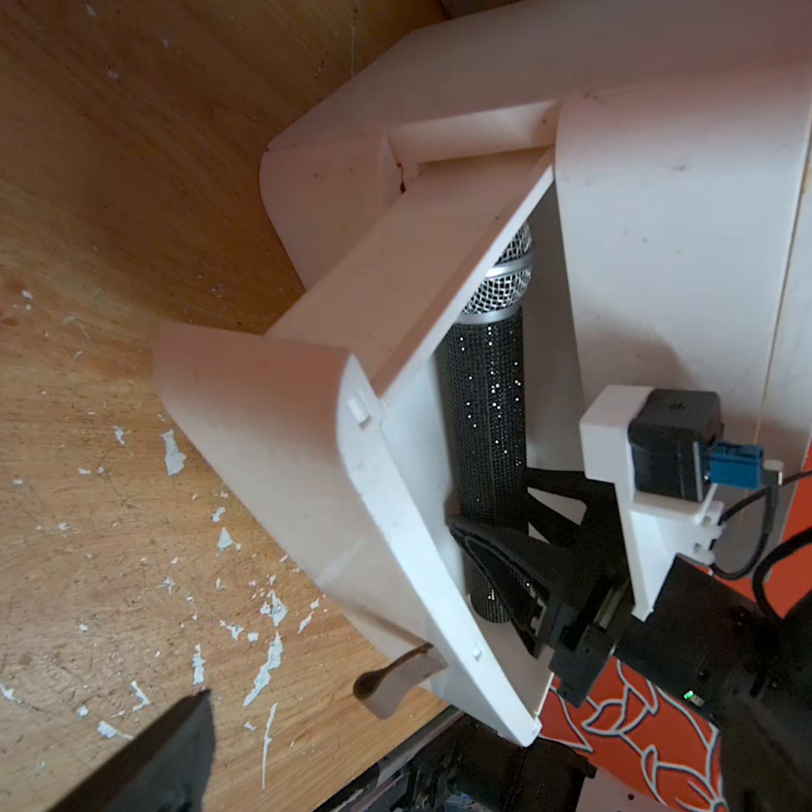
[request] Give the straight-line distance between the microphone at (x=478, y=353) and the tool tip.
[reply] Distance from the claw tips to the microphone at (x=478, y=353) is estimated at 6.5 in.
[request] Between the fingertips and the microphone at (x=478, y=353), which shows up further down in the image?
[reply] In the image, the fingertips appear further down.
